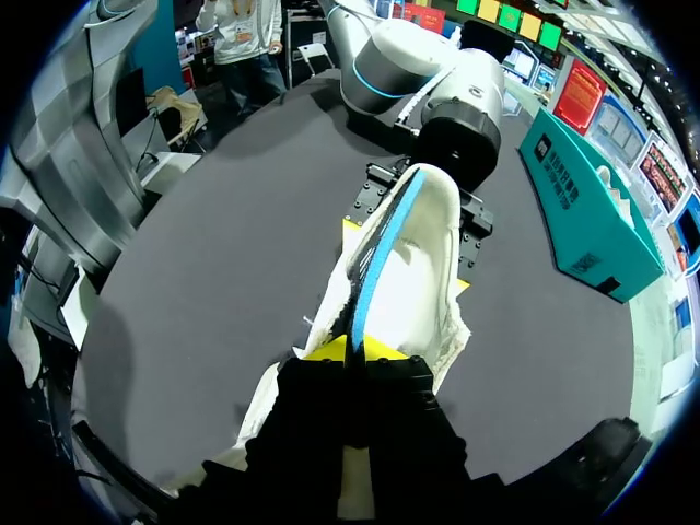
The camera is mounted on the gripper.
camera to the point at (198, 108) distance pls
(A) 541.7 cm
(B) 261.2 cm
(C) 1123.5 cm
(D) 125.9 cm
(D) 125.9 cm
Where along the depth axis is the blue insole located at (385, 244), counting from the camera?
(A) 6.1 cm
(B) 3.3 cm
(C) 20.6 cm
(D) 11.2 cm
(D) 11.2 cm
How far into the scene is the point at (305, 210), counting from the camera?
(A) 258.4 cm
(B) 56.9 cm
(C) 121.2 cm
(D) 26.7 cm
(D) 26.7 cm
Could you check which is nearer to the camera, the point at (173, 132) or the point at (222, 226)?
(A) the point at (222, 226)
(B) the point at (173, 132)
(A) the point at (222, 226)
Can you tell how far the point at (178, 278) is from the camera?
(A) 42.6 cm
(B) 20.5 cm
(B) 20.5 cm
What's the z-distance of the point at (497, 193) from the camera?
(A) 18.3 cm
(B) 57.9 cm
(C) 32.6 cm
(C) 32.6 cm
